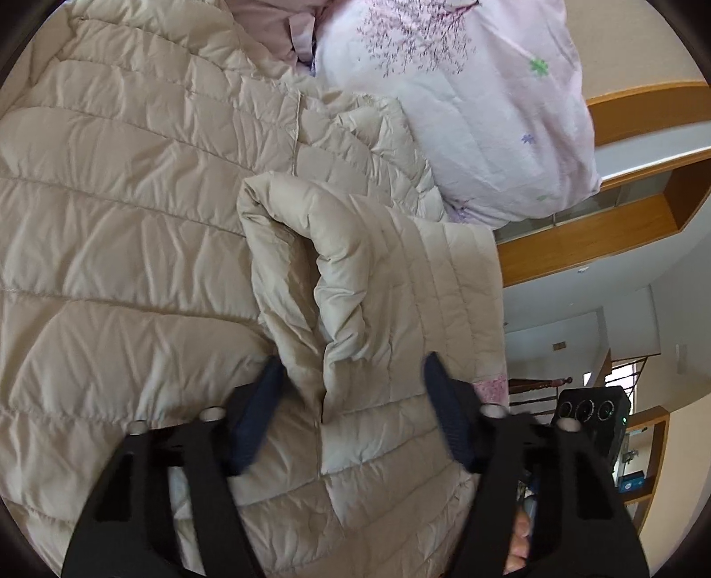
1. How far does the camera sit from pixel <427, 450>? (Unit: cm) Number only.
18.8
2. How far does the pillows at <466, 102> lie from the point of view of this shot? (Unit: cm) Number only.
24.7
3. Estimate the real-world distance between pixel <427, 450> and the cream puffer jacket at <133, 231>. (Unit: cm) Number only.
23.7
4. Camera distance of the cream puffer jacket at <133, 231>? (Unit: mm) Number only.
83
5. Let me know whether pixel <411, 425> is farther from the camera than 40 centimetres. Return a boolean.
false
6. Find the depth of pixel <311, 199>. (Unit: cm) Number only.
11.0
